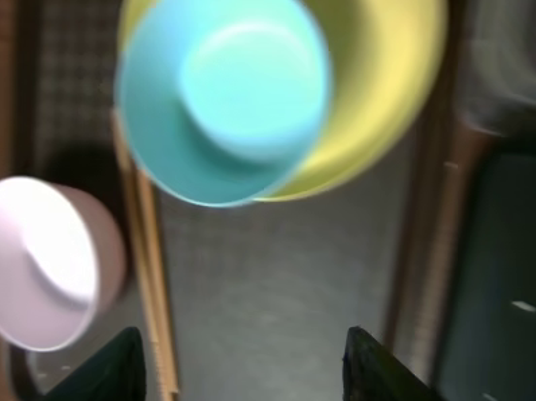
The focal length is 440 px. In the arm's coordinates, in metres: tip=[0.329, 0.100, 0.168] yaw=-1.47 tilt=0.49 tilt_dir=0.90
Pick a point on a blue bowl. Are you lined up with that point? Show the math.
Blue bowl: pixel (225, 71)
Spot straight below the gripper: (348, 238)
Gap right in the picture ≈ -0.076 m
Gap up in the picture ≈ 0.101 m
Picture right, in the arm's axes = (cos(yaw), sin(yaw)) = (cos(-1.47), sin(-1.47)) = (0.101, -0.995)
Picture up, in the arm's axes = (-sin(yaw), cos(yaw)) = (0.995, 0.101)
Move = gap right * picture right + gap up * picture up = -0.076 * (0.101, -0.995) + 0.101 * (0.995, 0.101) = (0.093, 0.086) m
Target = tip + move = (0.329, 0.100) + (0.093, 0.086) = (0.422, 0.186) m
Length of the move = sqrt(0.093^2 + 0.086^2) = 0.127 m
Lined up (within 0.02 m)? 0.127 >= 0.02, so no
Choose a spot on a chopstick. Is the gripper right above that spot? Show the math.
Chopstick: pixel (163, 346)
Spot straight below the gripper: (348, 238)
Gap right in the picture ≈ -0.129 m
Gap up in the picture ≈ -0.087 m
Picture right, in the arm's axes = (cos(yaw), sin(yaw)) = (cos(-1.47), sin(-1.47)) = (0.101, -0.995)
Picture up, in the arm's axes = (-sin(yaw), cos(yaw)) = (0.995, 0.101)
Move = gap right * picture right + gap up * picture up = -0.129 * (0.101, -0.995) + (-0.087) * (0.995, 0.101) = (-0.100, 0.120) m
Target = tip + move = (0.329, 0.100) + (-0.100, 0.120) = (0.229, 0.220) m
Length of the move = sqrt((-0.100)^2 + 0.120^2) = 0.156 m
Lined up (within 0.02 m)? 0.156 >= 0.02, so no
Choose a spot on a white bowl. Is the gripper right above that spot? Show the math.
White bowl: pixel (43, 253)
Spot straight below the gripper: (348, 238)
Gap right in the picture ≈ -0.237 m
Gap up in the picture ≈ -0.026 m
Picture right, in the arm's axes = (cos(yaw), sin(yaw)) = (cos(-1.47), sin(-1.47)) = (0.101, -0.995)
Picture up, in the arm's axes = (-sin(yaw), cos(yaw)) = (0.995, 0.101)
Move = gap right * picture right + gap up * picture up = -0.237 * (0.101, -0.995) + (-0.026) * (0.995, 0.101) = (-0.050, 0.233) m
Target = tip + move = (0.329, 0.100) + (-0.050, 0.233) = (0.279, 0.333) m
Length of the move = sqrt((-0.050)^2 + 0.233^2) = 0.238 m
Lined up (within 0.02 m)? 0.238 >= 0.02, so no
